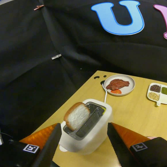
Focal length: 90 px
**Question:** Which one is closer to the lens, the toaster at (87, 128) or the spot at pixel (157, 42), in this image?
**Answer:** The toaster at (87, 128), it seems.

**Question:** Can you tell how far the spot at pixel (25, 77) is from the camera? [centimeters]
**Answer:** I'd estimate 71.1 centimeters.

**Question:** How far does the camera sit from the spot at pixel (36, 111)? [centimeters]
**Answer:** About 81.9 centimeters from the camera.

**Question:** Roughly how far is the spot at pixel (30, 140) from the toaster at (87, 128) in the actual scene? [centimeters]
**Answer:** Close to 19.8 centimeters.

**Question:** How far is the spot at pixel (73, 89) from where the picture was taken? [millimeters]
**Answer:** Maybe 1092 millimeters.

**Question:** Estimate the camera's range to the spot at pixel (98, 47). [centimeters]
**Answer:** Close to 68.5 centimeters.

